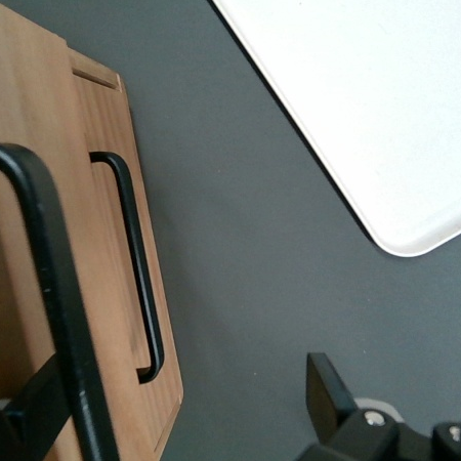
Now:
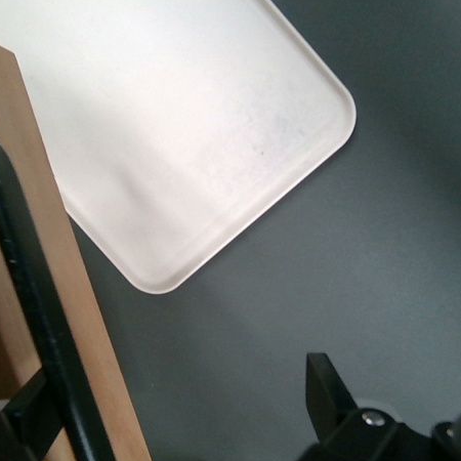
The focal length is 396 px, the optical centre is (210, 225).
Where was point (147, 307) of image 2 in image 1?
[380, 270]
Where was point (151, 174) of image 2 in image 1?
[418, 127]
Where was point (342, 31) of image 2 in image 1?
out of view
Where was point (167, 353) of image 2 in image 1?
[391, 322]
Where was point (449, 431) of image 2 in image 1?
on the gripper
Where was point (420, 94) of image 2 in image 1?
out of view
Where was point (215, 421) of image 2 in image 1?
[428, 399]
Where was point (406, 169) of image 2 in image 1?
out of view
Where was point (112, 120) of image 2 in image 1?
[386, 61]
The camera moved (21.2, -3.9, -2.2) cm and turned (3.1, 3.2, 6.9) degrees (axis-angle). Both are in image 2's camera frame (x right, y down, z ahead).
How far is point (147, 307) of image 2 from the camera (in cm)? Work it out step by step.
In image 1: (380, 270)
Lens distortion: small
Corrected for the turn = (380, 270) rotated by (-3.1, -3.2, -6.9) degrees = (361, 271)
Parallax in x = 361 - 147 = 214 px
Pixels from centre = 361 - 210 = 151 px
Depth = (focal length × move right - pixels from centre × move ahead) / parallax = (396 × 21.2 - 151 × (-2.2)) / 214 = (8395.2 - (-332.2)) / 214 = 8727.4 / 214 = 40.8 cm
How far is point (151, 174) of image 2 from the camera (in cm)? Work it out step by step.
In image 1: (418, 127)
Lens distortion: small
Corrected for the turn = (418, 127) rotated by (-3.1, -3.2, -6.9) degrees = (377, 130)
Parallax in x = 377 - 151 = 226 px
Pixels from centre = 377 - 210 = 167 px
Depth = (focal length × move right - pixels from centre × move ahead) / parallax = (396 × 21.2 - 167 × (-2.2)) / 226 = (8395.2 - (-367.4)) / 226 = 8762.6 / 226 = 38.8 cm
